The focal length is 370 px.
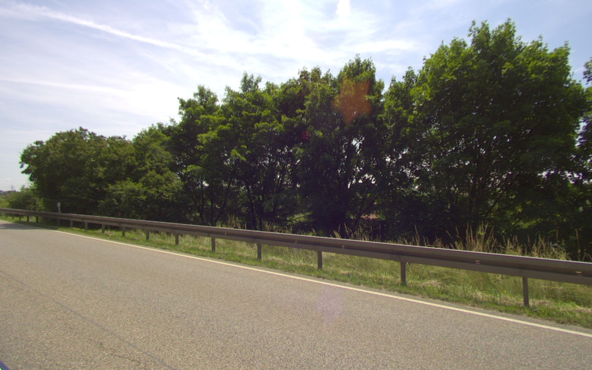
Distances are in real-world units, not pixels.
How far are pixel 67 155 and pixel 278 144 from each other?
11.7 metres

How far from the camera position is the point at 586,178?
15.9 m

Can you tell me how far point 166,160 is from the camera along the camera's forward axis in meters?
24.2

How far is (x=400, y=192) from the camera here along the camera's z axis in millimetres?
24858

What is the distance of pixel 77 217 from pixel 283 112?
13030 millimetres

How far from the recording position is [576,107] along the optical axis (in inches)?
530

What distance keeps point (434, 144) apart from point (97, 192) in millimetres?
17728

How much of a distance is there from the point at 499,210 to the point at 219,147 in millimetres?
15308

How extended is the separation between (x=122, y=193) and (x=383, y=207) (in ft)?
46.4

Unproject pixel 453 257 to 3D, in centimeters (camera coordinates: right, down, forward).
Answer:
(699, 316, 1661)

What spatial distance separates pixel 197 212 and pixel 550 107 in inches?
1220

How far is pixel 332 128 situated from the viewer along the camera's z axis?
62.0 feet

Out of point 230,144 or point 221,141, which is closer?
point 221,141

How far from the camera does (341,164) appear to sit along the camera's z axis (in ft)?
61.0

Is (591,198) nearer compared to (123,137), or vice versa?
(591,198)

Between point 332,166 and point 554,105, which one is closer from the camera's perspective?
point 554,105

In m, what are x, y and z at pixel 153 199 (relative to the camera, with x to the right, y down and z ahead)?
(-7.86, 0.76, 20.75)

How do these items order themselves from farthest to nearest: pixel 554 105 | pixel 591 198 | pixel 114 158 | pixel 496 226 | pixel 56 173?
1. pixel 56 173
2. pixel 114 158
3. pixel 496 226
4. pixel 591 198
5. pixel 554 105

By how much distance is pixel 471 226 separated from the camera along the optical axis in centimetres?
1590

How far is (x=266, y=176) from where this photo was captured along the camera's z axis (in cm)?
2605

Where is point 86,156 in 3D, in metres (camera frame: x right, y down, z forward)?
(-11.52, -1.51, 20.71)

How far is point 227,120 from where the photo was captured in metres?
23.2

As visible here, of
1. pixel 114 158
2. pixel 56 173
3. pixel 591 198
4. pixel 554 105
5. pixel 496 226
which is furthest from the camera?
pixel 56 173
